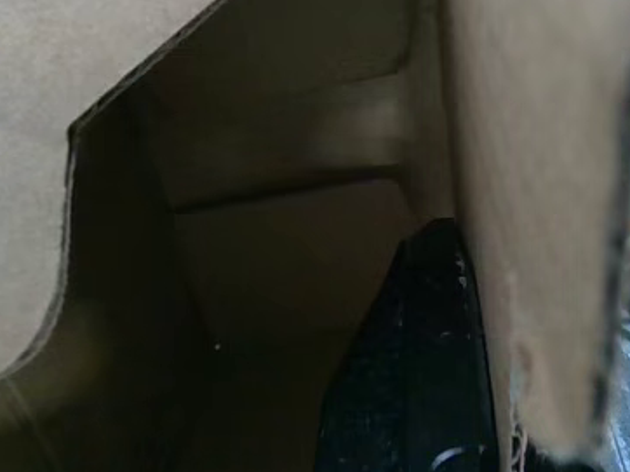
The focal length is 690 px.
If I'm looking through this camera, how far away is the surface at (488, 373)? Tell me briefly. That's 0.067 meters.
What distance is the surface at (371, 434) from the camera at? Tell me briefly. Roughly 0.064 meters.
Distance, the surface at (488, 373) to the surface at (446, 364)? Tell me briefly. Looks like 0.004 meters.
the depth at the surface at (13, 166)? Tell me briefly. That's 0.056 meters.
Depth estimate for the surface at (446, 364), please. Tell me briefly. About 0.067 meters.
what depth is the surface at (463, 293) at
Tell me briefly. Approximately 0.074 meters.
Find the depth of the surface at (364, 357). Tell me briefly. Estimated at 0.069 meters.
